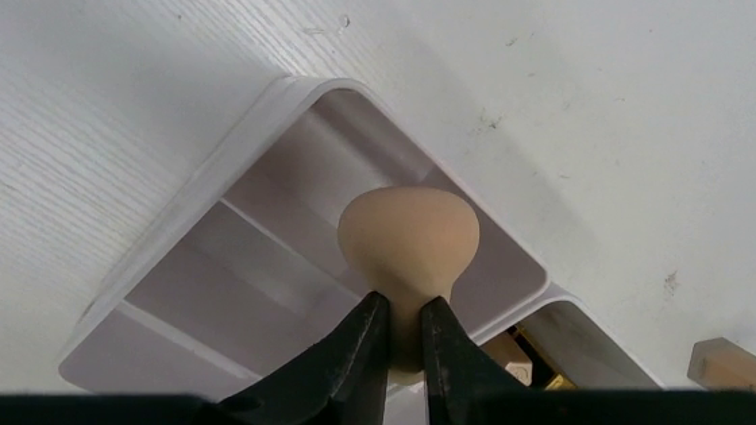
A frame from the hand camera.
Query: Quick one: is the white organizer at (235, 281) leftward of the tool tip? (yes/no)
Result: Yes
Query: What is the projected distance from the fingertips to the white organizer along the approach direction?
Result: 0.071 m
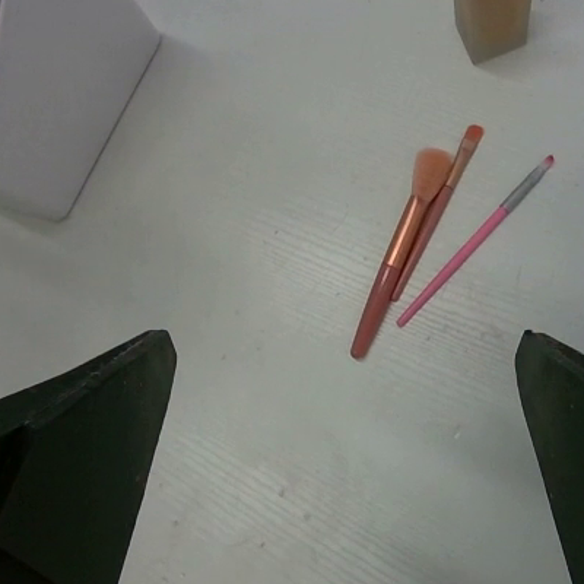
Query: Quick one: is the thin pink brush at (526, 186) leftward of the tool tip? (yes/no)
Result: No
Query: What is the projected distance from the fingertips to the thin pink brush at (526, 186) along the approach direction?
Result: 0.143 m
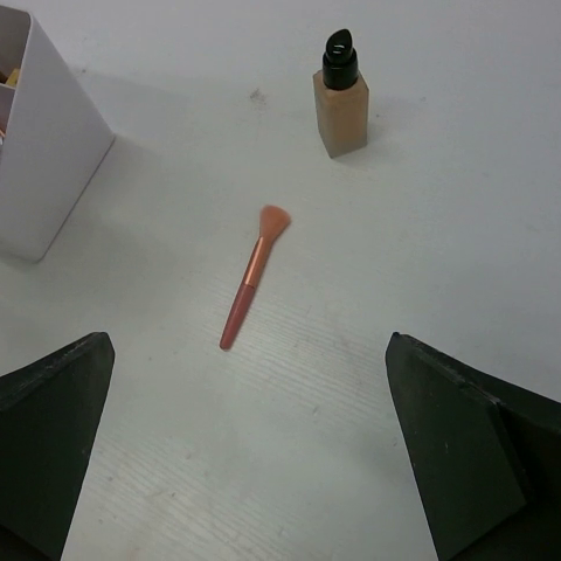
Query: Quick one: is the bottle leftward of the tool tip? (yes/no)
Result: No
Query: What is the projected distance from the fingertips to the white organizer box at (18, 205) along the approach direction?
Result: 0.189 m
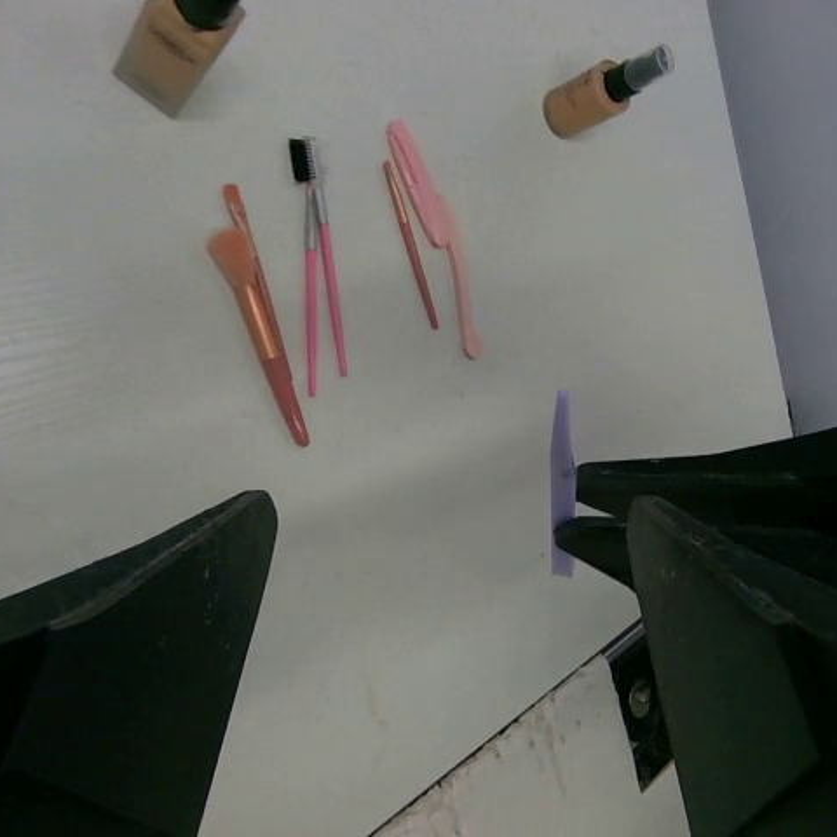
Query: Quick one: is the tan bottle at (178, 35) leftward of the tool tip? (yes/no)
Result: Yes
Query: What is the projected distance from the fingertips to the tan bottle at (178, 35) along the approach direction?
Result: 0.215 m
